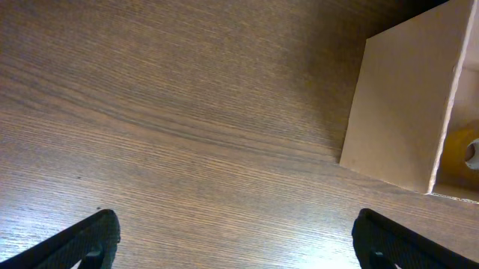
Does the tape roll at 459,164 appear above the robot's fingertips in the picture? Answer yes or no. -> yes
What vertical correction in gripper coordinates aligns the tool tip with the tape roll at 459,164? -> down by 0.074 m
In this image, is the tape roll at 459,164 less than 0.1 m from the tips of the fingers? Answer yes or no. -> no
